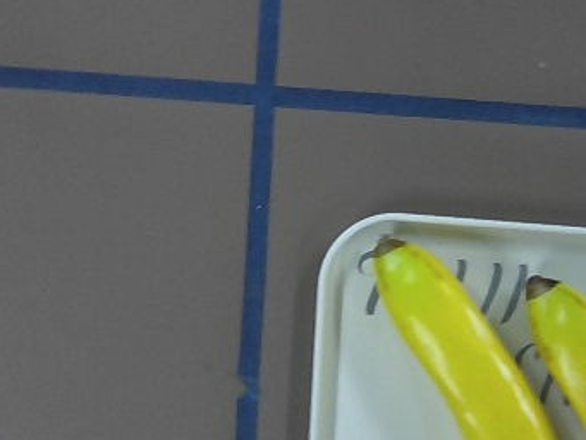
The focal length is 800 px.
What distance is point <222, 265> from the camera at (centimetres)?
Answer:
Roughly 38 centimetres from the viewpoint.
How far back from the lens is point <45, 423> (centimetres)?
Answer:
The depth is 38 centimetres.
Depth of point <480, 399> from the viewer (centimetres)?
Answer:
Maybe 33 centimetres.
